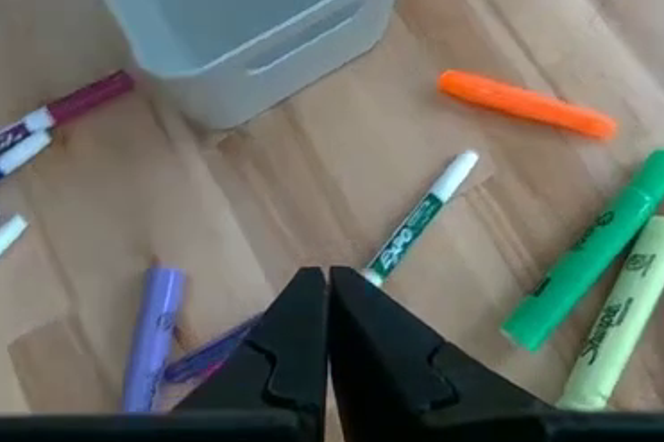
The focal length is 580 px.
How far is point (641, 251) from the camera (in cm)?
26.1
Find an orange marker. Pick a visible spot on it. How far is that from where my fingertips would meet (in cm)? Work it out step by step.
Where the fingertips would meet: pixel (333, 289), depth ≈ 10.9 cm
Orange marker: pixel (469, 88), depth ≈ 29.7 cm
Forward = object depth − fingertip depth = 29.7 − 10.9 = 18.8 cm
Right of the fingertips ≈ 8.8 cm
Down from the fingertips ≈ -7.1 cm
Straight-line distance = √(forward² + right² + down²) = √(18.8² + 8.8² + (-7.1)²) = 21.9 cm
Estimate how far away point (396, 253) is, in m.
0.277
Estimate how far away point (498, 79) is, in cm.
30.6
